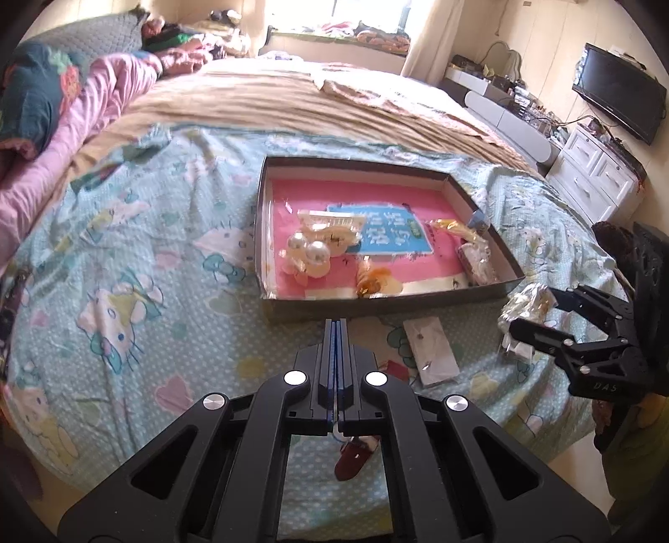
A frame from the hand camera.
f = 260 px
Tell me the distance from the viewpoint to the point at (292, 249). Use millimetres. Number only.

229

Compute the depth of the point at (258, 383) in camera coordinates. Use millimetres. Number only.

174

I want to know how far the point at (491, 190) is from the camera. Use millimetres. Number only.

454

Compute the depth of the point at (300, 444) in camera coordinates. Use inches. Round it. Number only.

6

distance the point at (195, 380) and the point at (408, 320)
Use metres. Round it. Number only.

0.19

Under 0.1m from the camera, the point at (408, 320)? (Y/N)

N

